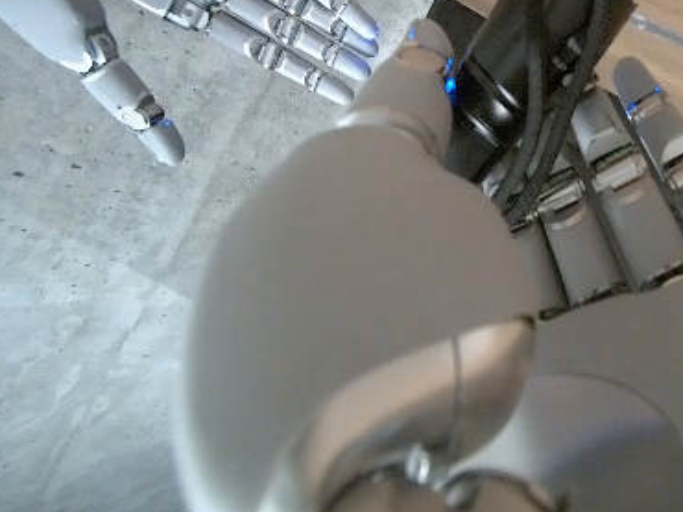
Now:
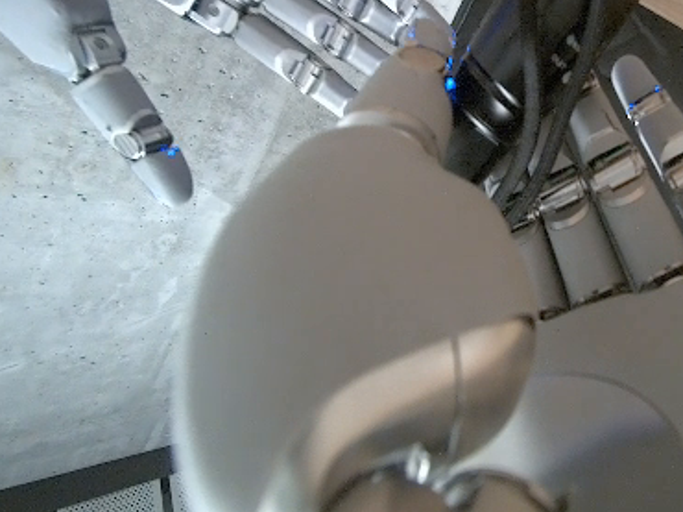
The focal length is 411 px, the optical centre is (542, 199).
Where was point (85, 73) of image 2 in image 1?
moved
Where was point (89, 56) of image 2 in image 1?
moved
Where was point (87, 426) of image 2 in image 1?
out of view
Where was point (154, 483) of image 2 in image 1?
out of view
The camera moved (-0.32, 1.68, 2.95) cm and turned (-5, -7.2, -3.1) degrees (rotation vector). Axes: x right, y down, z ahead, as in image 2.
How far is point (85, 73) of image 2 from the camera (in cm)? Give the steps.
In image 1: it moved, so can't triangulate
Depth ≈ 17.9 cm
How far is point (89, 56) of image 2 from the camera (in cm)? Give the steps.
In image 1: it moved, so can't triangulate
Depth ≈ 17.8 cm
